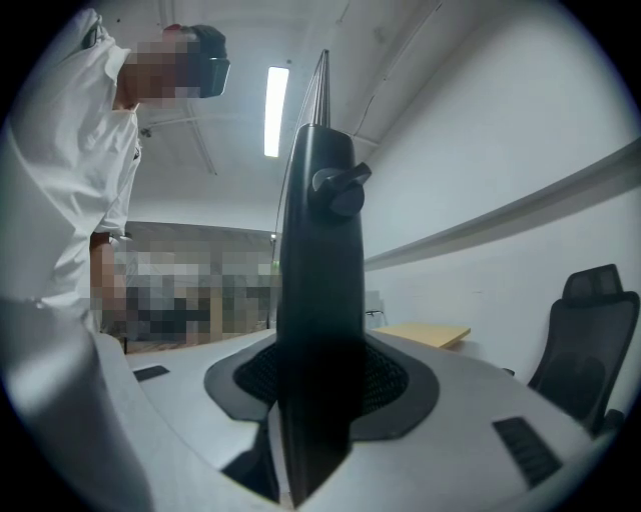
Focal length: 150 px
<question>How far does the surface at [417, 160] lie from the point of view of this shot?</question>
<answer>131.2 centimeters or so.</answer>
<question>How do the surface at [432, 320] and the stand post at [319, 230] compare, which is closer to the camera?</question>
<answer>Going with the stand post at [319, 230].</answer>
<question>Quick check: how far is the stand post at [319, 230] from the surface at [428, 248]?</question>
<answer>roughly 159.7 centimeters</answer>
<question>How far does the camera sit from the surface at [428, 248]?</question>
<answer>Maybe 130.3 centimeters.</answer>
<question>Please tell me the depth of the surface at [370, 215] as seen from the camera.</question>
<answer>221.9 centimeters, roughly.</answer>
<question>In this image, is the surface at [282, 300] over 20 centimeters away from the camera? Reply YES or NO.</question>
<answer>NO.</answer>
